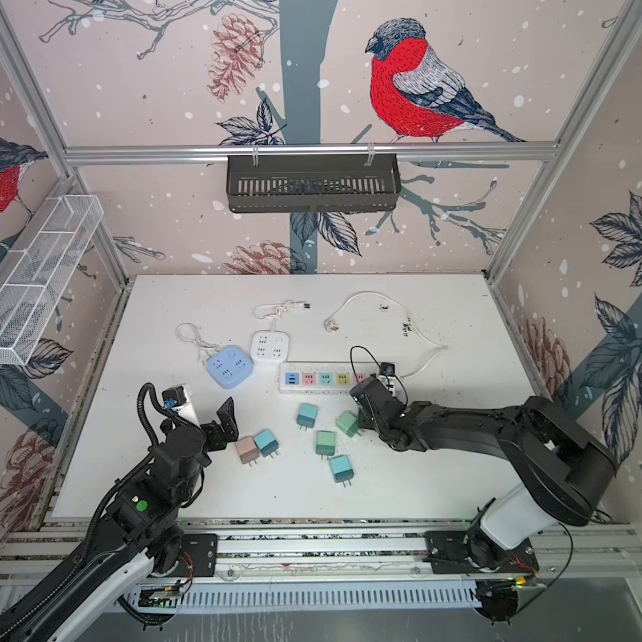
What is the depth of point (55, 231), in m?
0.887
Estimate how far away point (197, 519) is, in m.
0.817
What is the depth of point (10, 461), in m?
0.791
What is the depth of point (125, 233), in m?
1.152
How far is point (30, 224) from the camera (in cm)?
84.7
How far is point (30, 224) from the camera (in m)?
0.844
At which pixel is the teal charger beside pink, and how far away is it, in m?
(266, 442), 0.874 m
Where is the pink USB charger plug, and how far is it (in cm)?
(247, 450), 86.2 cm
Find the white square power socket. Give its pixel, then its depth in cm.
(266, 345), 103.9 cm
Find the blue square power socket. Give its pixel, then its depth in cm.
(231, 366), 100.1 cm
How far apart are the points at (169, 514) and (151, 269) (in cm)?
84.9
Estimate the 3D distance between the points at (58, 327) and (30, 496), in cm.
38.3
